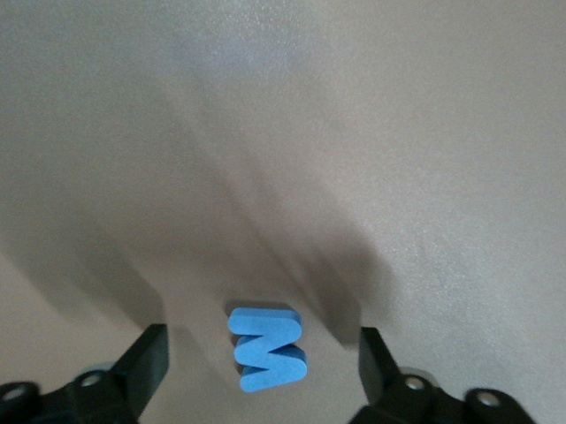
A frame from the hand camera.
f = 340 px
The lateral move that lines the hand up with the blue zigzag letter at (x=271, y=362) is 0.4 centimeters to the right.
Measured in the wrist cam image, the blue zigzag letter at (x=271, y=362)'s vertical distance from the end effector's aim line is 0.1 centimeters down.
